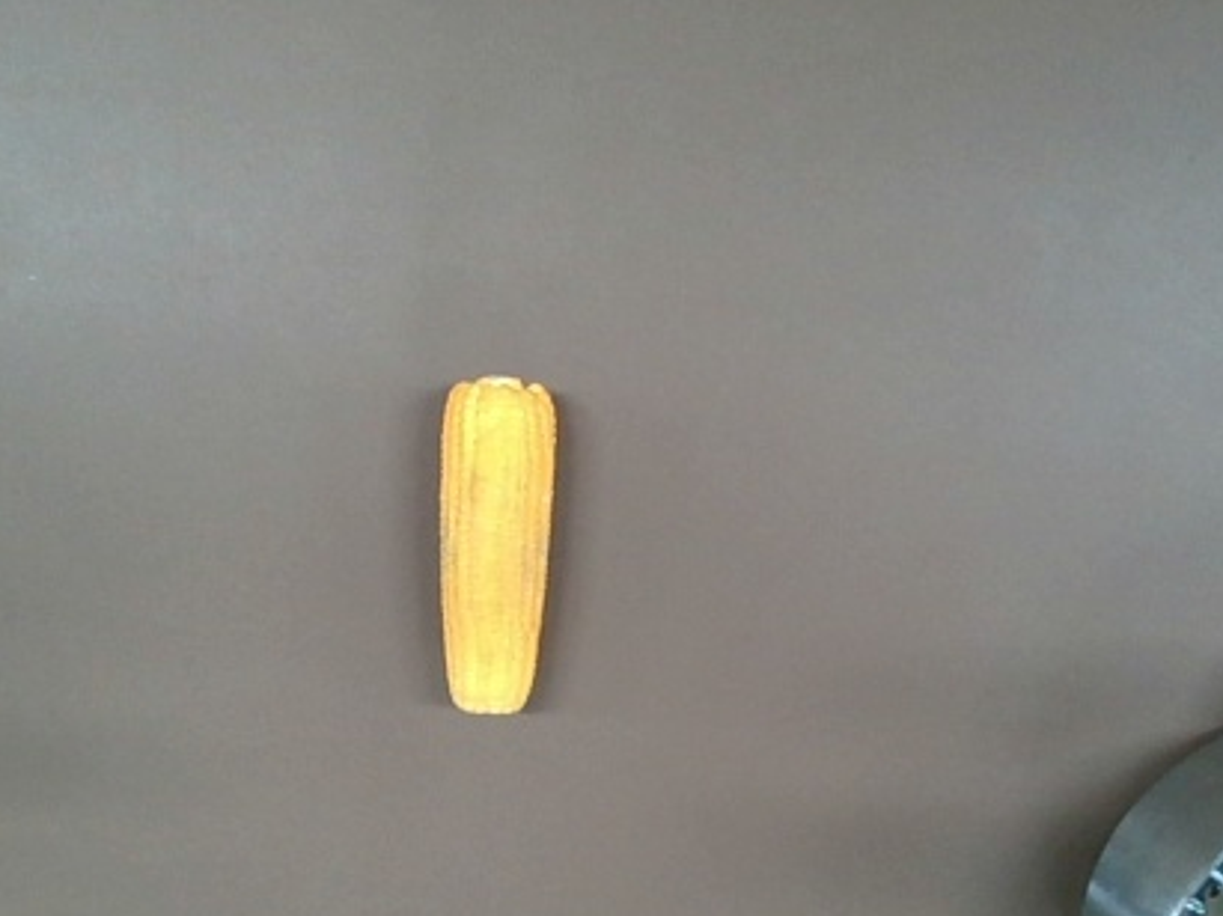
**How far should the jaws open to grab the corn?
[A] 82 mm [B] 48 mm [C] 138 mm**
[B]

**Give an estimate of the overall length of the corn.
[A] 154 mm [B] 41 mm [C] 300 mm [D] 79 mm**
[A]

